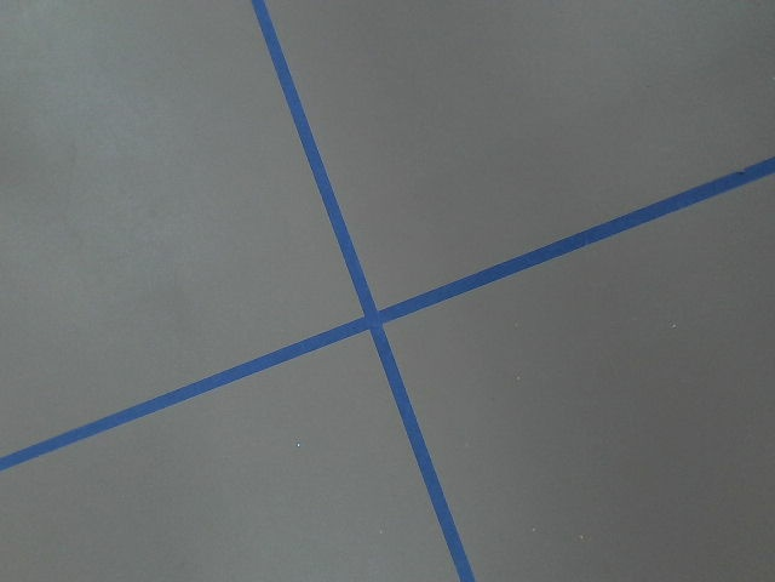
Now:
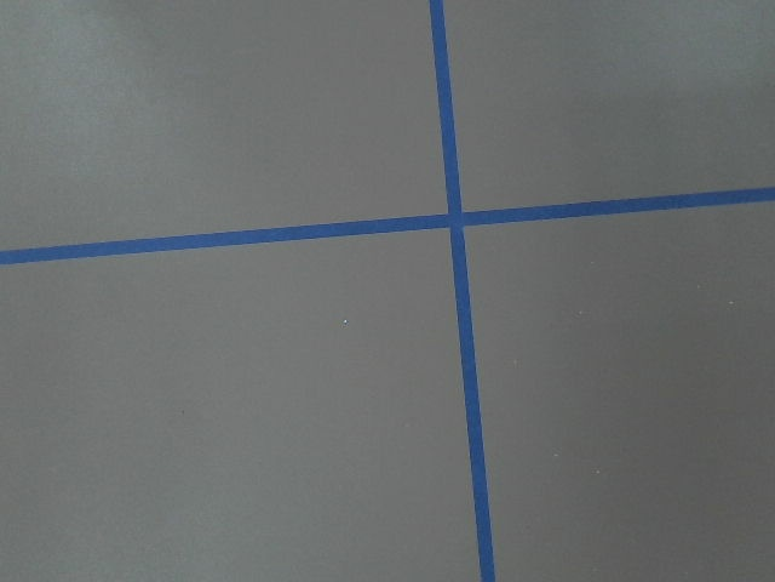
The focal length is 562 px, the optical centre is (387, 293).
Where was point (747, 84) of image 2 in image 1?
[627, 97]
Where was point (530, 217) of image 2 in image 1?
[443, 297]
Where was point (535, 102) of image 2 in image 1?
[417, 185]
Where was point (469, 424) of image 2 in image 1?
[439, 517]
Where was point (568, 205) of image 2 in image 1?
[477, 275]
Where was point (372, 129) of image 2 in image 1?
[275, 257]
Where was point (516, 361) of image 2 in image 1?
[468, 444]
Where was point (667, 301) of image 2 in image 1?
[605, 344]
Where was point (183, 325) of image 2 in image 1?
[161, 483]
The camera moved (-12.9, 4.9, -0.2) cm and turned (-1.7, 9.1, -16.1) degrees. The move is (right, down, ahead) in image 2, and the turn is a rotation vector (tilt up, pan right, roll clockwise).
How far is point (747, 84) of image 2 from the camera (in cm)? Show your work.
In image 1: (627, 97)
Lens distortion: small
Without the rotation = (627, 97) rotated by (1.7, -9.1, 16.1) degrees = (574, 149)
Parallax in x = 574 - 747 = -173 px
Pixels from centre = 574 - 387 = 187 px
Depth = (focal length * move right - pixels from centre * move ahead) / parallax = (562 * (-12.9) - 187 * (-0.2)) / (-173) = (-7249.8 - (-37.4)) / (-173) = -7212.4 / (-173) = 41.7 cm
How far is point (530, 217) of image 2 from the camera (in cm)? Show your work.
In image 1: (443, 297)
Lens distortion: small
Without the rotation = (443, 297) rotated by (1.7, -9.1, 16.1) degrees = (354, 283)
Parallax in x = 354 - 530 = -176 px
Pixels from centre = 354 - 387 = -33 px
Depth = (focal length * move right - pixels from centre * move ahead) / parallax = (562 * (-12.9) - (-33) * (-0.2)) / (-176) = (-7249.8 - 6.6) / (-176) = -7256.4 / (-176) = 41.2 cm
